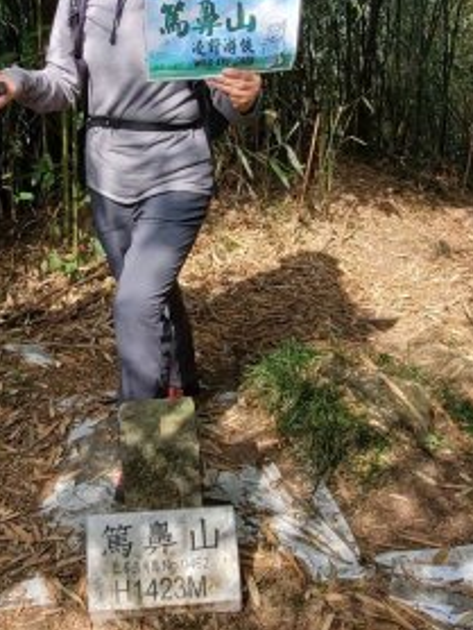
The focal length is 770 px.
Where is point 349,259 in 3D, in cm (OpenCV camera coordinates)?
(50, -25, 356)

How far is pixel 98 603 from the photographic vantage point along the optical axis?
1692 mm

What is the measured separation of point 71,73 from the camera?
1.83m

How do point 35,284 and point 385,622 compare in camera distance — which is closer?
point 385,622

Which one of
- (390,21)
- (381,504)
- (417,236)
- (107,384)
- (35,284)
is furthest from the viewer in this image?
(390,21)

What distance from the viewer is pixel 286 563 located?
1.84 meters

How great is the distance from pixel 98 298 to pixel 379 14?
96.5 inches

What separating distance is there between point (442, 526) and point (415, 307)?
4.18 feet

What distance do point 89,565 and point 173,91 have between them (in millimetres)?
1081

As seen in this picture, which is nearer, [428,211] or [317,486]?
[317,486]

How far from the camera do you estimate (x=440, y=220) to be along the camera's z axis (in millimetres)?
4080

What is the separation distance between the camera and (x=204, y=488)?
80.8 inches

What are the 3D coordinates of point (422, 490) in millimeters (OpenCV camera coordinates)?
(478, 455, 2114)

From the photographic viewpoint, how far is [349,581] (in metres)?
1.83

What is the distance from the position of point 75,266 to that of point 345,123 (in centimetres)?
193

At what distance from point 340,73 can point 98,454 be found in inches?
113

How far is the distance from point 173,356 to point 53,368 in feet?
1.88

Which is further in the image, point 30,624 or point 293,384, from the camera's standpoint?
point 293,384

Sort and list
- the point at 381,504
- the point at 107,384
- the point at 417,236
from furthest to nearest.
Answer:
the point at 417,236 > the point at 107,384 > the point at 381,504

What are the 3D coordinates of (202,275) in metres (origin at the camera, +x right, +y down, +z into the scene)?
(-0.15, -0.17, 3.32)

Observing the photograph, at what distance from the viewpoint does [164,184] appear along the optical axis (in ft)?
5.98

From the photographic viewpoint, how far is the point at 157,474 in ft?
5.71

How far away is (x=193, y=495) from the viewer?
5.69ft
